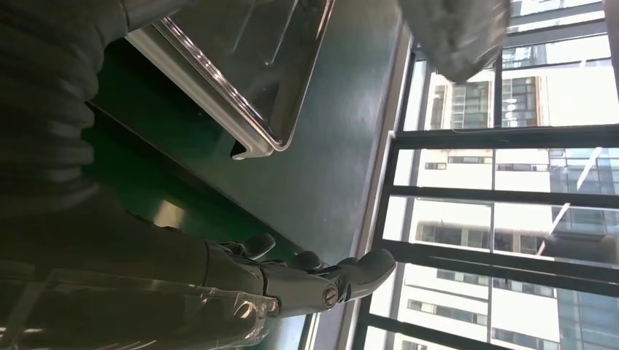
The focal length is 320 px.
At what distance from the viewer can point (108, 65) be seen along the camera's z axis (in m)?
0.246

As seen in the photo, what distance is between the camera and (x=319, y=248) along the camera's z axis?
0.558 meters
